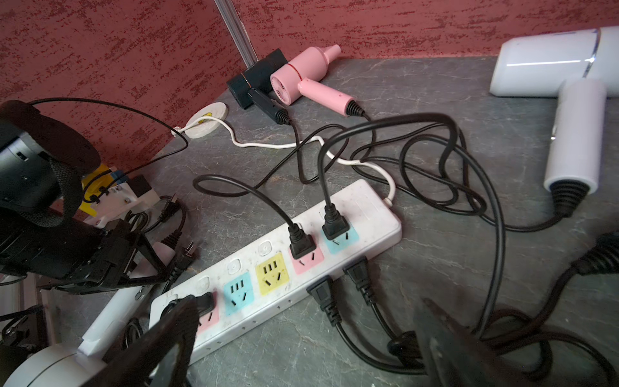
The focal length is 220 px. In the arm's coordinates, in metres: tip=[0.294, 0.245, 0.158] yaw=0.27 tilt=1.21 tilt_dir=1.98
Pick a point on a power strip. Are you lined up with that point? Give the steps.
Power strip: pixel (364, 204)
Going straight down, the gripper lands at: (358, 355)
Gap right in the image ≈ 0.031 m
Gap up in the image ≈ 0.130 m
Image right, in the arm's axes = (cos(yaw), sin(yaw)) = (cos(0.27), sin(0.27)) = (0.964, 0.267)
Image up, in the arm's axes = (-sin(yaw), cos(yaw)) = (-0.267, 0.964)
Move = gap right * image right + gap up * image up = 0.031 * (0.964, 0.267) + 0.130 * (-0.267, 0.964) = (-0.005, 0.134) m
Goal = tip + move = (0.294, 0.245) + (-0.005, 0.134) = (0.289, 0.379) m
Distance to move = sqrt((-0.005)^2 + 0.134^2) = 0.134 m
Lined up (within 0.02 m)? 0.134 >= 0.02, so no
